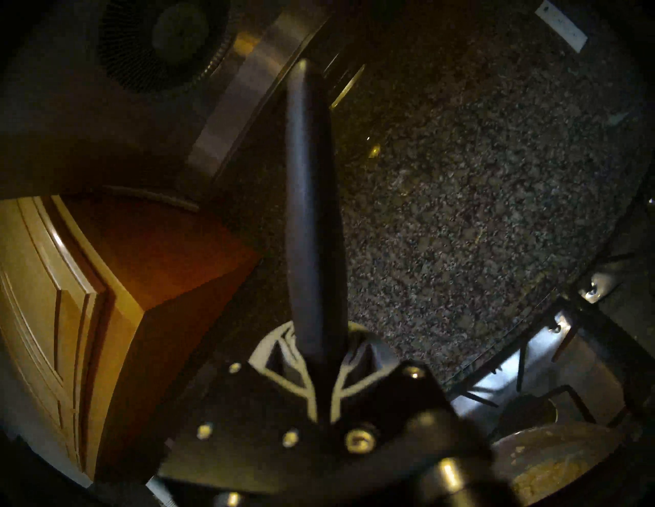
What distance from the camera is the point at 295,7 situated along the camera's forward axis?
32.2cm

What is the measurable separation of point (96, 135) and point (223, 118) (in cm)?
20.4

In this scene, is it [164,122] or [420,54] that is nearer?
[164,122]

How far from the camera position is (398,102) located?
39.6 cm

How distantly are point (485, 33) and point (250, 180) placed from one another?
1.665 feet

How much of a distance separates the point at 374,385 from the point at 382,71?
0.479 meters

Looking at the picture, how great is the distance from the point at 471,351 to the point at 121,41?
708mm

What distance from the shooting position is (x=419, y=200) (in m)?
0.422

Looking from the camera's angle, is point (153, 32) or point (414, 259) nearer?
point (153, 32)

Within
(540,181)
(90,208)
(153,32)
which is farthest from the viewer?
(540,181)

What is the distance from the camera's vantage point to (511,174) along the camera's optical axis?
37.4cm

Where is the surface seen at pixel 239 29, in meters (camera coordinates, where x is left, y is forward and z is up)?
(0.116, 0.297, 0.312)

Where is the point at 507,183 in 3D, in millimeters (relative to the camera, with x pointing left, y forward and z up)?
(-308, 379, 113)

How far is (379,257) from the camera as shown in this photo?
1.504ft

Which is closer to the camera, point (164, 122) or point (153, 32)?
point (153, 32)

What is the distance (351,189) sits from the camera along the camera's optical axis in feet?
1.462

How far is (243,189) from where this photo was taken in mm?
496

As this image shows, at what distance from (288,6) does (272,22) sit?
0.036 metres

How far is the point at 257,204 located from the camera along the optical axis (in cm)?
49.6

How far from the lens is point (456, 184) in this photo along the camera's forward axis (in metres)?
0.401

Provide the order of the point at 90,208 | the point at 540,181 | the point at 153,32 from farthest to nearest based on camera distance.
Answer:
the point at 540,181 > the point at 90,208 > the point at 153,32

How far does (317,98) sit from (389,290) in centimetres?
42.5

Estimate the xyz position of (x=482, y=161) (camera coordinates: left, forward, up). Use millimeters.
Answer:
(-265, 382, 150)
